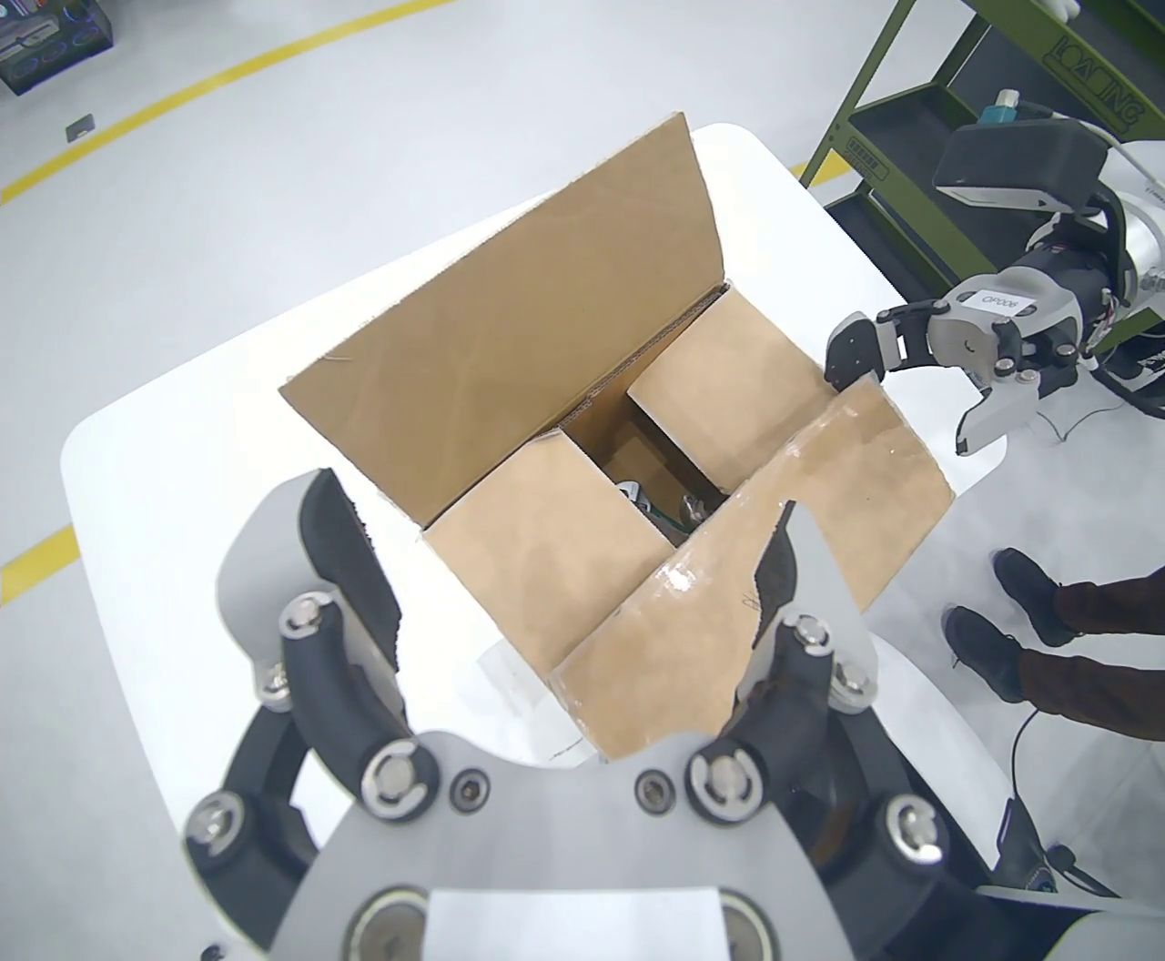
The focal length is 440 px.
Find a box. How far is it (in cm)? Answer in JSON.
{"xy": [584, 351], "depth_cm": 30.3}
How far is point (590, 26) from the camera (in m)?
1.53
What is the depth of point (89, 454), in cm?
46.0
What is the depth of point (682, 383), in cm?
35.7
